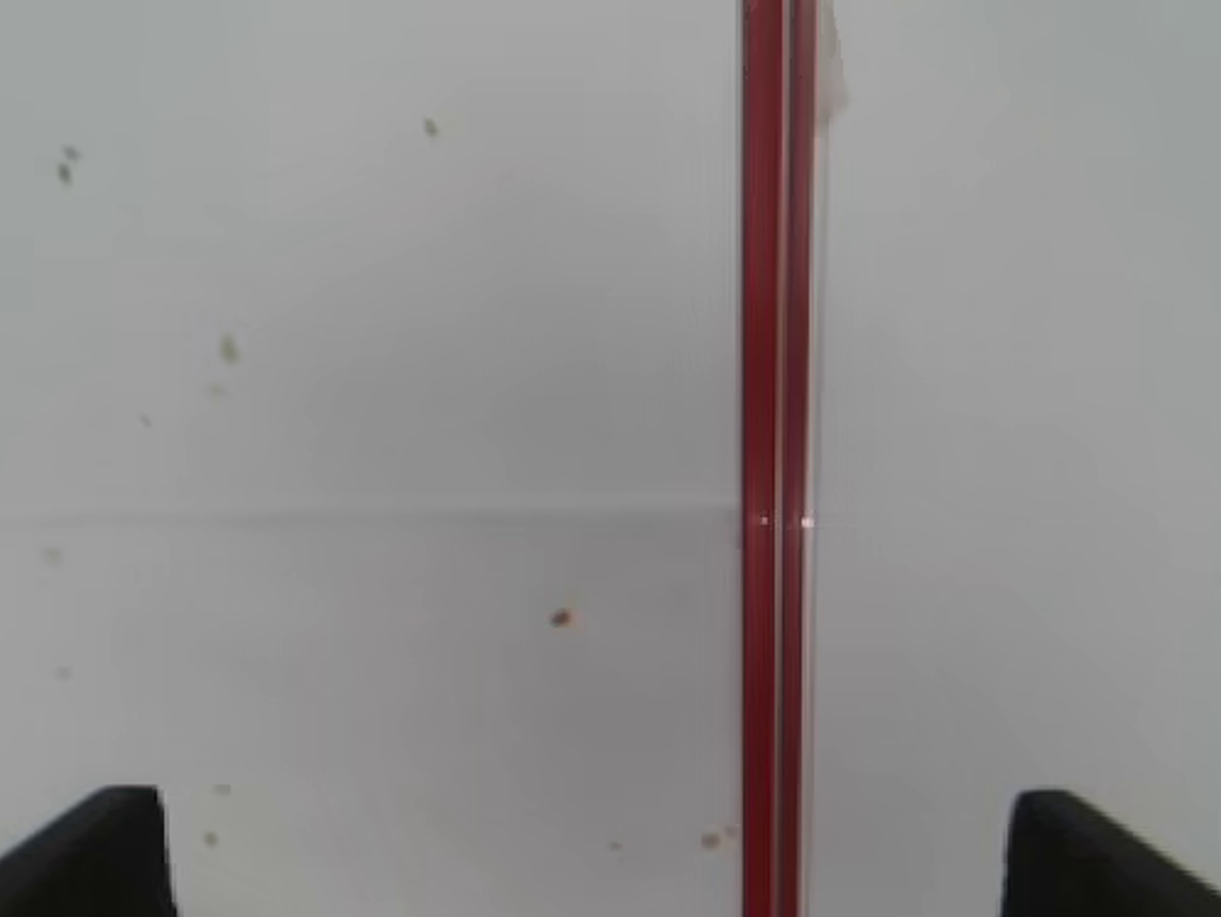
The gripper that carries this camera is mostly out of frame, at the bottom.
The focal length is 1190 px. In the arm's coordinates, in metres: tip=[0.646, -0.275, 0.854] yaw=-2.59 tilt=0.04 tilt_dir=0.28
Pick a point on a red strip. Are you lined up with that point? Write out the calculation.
Red strip: at (778, 491)
Where the gripper would land: (607, 566)
Offset right in the picture ≈ 0.028 m
Offset up in the picture ≈ 0.013 m
Picture right, in the arm's axes = (cos(yaw), sin(yaw)) = (cos(-2.59), sin(-2.59)) = (-0.852, -0.524)
Picture up, in the arm's axes = (-sin(yaw), cos(yaw)) = (0.524, -0.852)
Move = offset right × picture right + offset up × picture up = 0.028 × (-0.852, -0.524) + 0.013 × (0.524, -0.852) = (-0.017, -0.026) m
Goal = tip + move = (0.646, -0.275) + (-0.017, -0.026) = (0.629, -0.301) m
Distance to move = √((-0.017)² + (-0.026)²) = 0.031 m
Lined up (within 0.02 m)? 0.031 ≥ 0.02, so no
